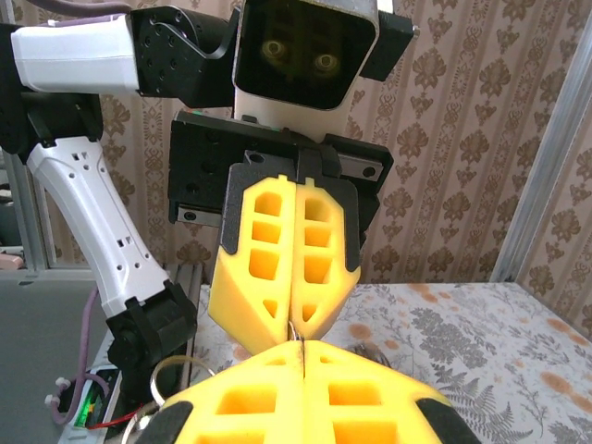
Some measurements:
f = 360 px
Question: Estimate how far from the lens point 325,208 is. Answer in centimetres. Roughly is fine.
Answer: 14

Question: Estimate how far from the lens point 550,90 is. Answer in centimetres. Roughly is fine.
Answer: 73

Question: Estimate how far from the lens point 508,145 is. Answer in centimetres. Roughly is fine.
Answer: 77

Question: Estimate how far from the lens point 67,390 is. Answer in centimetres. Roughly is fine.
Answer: 44

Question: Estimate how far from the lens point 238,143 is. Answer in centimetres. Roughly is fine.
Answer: 15

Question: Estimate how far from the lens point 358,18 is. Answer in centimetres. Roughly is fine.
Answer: 11

